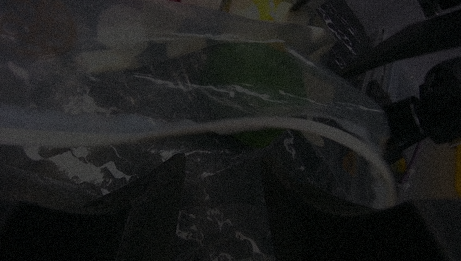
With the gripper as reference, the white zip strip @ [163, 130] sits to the left.
